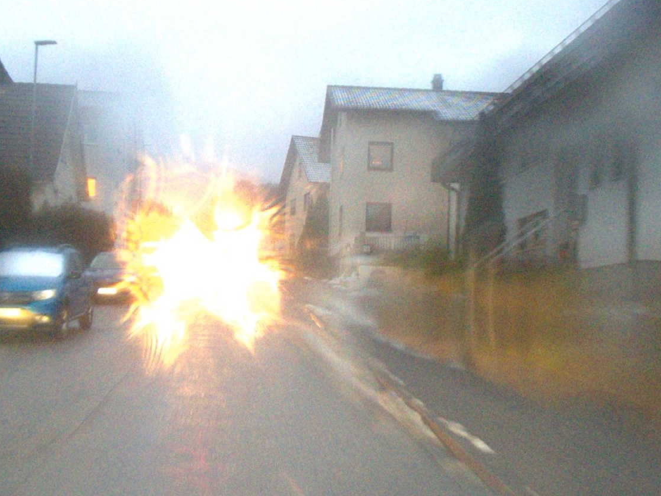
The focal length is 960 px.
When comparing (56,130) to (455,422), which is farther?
(56,130)

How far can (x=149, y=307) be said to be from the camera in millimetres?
25116

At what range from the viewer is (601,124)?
16538mm

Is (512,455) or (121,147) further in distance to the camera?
(121,147)

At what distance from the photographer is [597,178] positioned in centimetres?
1683

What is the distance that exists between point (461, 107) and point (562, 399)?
3783 centimetres

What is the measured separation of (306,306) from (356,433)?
17850 mm

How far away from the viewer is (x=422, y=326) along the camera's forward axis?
1925cm

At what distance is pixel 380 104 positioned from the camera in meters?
45.7

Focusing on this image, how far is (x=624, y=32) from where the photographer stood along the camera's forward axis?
1418 cm

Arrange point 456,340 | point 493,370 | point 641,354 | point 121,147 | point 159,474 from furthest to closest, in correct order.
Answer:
point 121,147, point 456,340, point 493,370, point 641,354, point 159,474

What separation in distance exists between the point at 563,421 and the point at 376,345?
6.99m

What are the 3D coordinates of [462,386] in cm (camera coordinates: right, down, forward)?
(147, 148, 1086)

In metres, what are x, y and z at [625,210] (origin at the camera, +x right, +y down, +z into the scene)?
(4.60, -0.55, 15.35)

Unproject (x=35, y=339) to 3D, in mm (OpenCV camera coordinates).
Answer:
(-4928, 1462, 15763)

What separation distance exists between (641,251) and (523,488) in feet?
30.1

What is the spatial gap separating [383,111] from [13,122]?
1715cm

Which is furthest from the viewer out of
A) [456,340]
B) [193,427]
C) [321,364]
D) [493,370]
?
[456,340]

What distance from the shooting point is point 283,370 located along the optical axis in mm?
12596

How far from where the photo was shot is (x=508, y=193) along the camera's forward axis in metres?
22.0

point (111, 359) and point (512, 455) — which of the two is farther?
point (111, 359)

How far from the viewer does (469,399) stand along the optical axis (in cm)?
989

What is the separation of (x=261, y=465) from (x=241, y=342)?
9.58m
